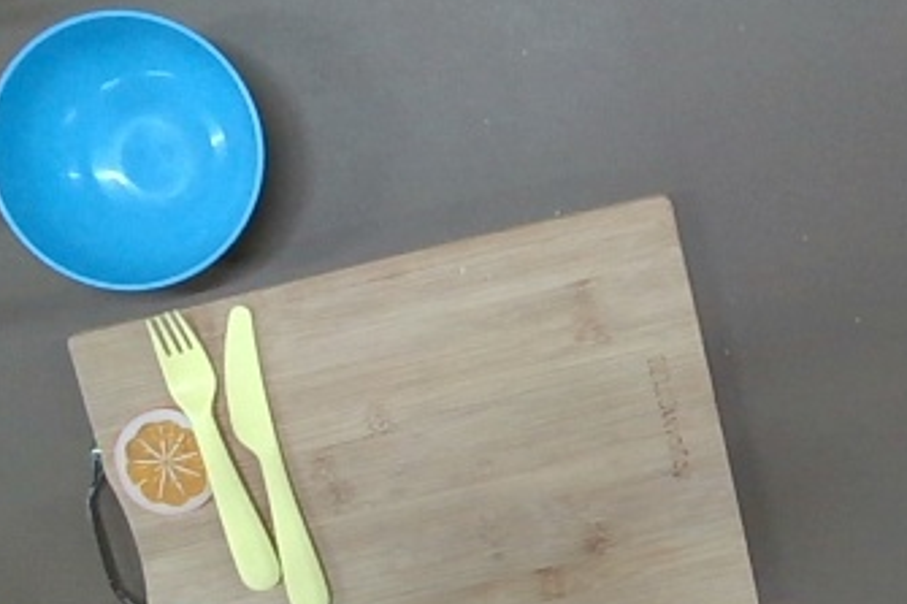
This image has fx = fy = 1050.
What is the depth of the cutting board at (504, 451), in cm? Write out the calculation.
Real span ~ 32.1 cm
Edge pixels: (135, 536), (713, 404)
Apparent span = sqrt((713 - 135)**2 + (536 - 404)**2) = 593 px
Distance = focal length * real span / apparent span = 1050 * 32.1 / 593 = 56.8 cm
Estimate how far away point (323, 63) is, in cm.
55.5
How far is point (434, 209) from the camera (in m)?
0.565
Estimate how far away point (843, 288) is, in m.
0.575
